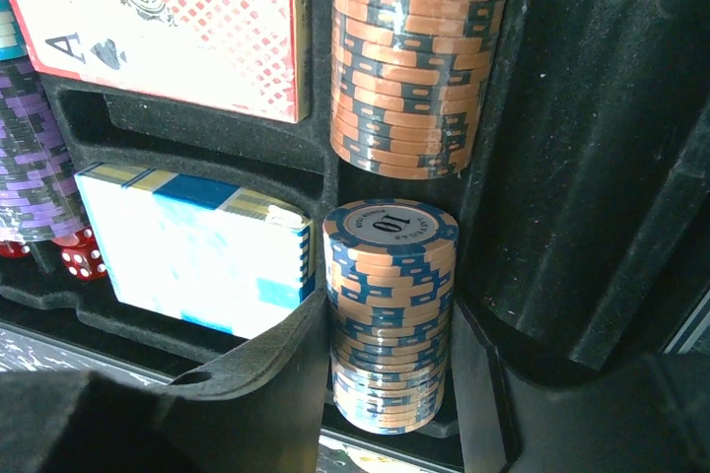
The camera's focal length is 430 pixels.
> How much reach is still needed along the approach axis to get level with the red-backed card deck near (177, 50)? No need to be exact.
~36 millimeters.
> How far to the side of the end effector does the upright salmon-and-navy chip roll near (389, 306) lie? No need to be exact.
Left by 1 millimeter.
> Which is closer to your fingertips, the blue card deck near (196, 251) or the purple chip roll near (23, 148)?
The blue card deck.
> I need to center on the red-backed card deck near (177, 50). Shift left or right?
Left.
